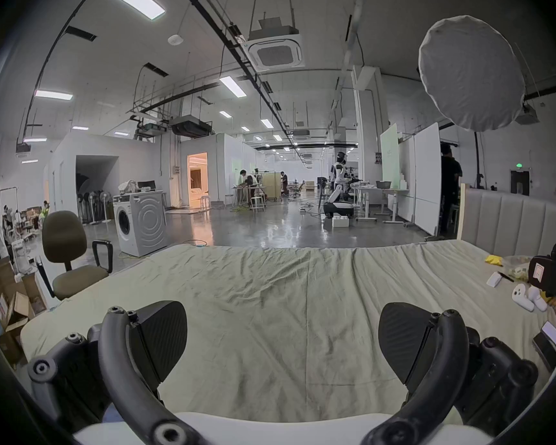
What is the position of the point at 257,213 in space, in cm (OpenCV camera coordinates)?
(-58.5, -25.1, 530.6)

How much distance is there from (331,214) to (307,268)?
3.525m

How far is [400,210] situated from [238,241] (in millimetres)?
3575

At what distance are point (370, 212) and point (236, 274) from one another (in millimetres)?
4547

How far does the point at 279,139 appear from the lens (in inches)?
290.55

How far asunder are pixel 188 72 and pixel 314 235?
5975 mm

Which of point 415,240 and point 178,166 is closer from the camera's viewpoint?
point 415,240

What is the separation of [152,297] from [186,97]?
25.697 feet

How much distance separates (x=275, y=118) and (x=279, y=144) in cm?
112.5

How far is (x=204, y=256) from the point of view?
0.933 meters

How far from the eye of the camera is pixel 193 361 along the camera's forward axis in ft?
1.007

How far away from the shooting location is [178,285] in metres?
0.631

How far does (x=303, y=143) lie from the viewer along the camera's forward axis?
23.671 ft

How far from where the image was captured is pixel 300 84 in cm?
555.2

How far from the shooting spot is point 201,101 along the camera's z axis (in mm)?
5840

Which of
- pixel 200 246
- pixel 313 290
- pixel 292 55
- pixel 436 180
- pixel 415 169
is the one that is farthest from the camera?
pixel 415 169

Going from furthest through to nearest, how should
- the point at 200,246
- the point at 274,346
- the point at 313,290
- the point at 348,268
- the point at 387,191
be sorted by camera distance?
the point at 387,191 > the point at 200,246 > the point at 348,268 > the point at 313,290 > the point at 274,346

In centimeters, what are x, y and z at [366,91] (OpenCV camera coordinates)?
(298.5, -447.4, 471.2)

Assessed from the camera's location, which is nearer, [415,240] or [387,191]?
[415,240]

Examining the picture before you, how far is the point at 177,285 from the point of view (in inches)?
24.53

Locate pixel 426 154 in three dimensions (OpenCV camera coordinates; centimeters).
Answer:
(243.9, -109.7, 223.6)

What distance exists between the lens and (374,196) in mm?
4901
